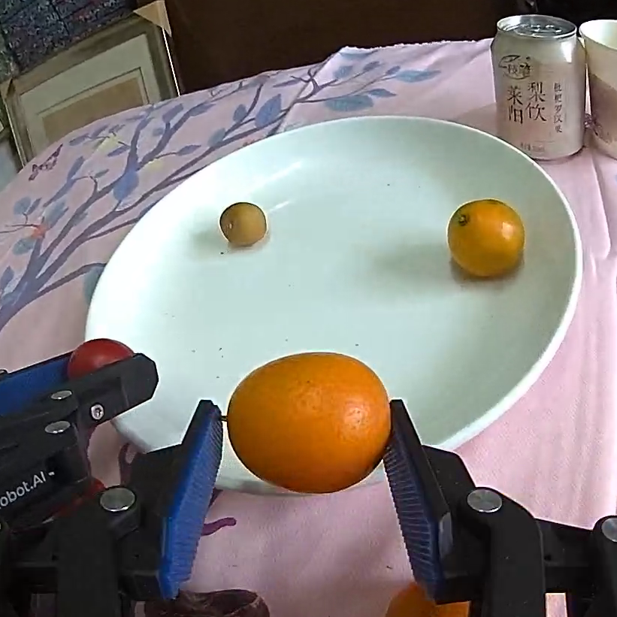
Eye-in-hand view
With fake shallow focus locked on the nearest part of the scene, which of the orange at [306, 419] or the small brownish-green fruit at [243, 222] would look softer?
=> the small brownish-green fruit
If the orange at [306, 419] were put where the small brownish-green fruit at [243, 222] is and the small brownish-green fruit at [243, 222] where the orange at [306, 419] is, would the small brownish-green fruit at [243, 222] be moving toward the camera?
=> yes
